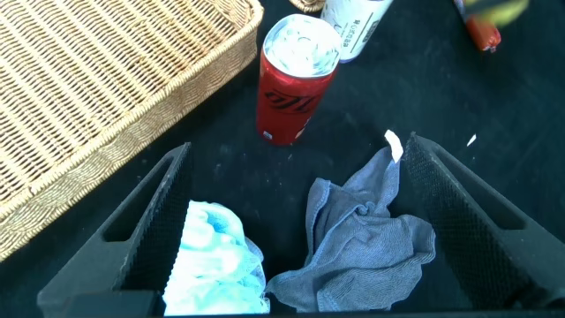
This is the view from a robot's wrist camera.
Q1. Is the pouf at (x=212, y=265) further back in the scene than the grey cloth at (x=371, y=238)?
A1. No.

Q2. Estimate the camera's range to pixel (x=223, y=195). A rough figure will do.
A2. About 0.30 m.

Q3. Tell me the distance between the camera and the can at (x=296, y=79). A rough figure will do.
A3. About 0.19 m.

Q4. pixel (x=86, y=173) further from lens than pixel (x=494, y=298)
A4. Yes.

